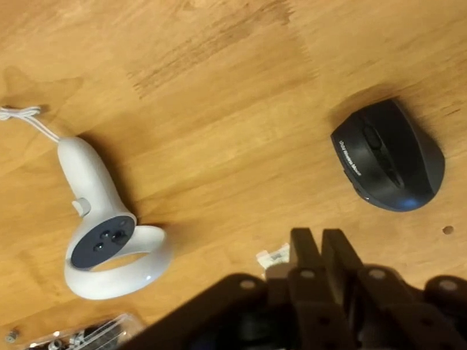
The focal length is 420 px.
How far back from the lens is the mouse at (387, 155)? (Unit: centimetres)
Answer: Approximately 31.5 cm
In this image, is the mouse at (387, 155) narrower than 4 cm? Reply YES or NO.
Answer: NO
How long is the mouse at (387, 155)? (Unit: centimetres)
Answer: Approximately 9.4 cm
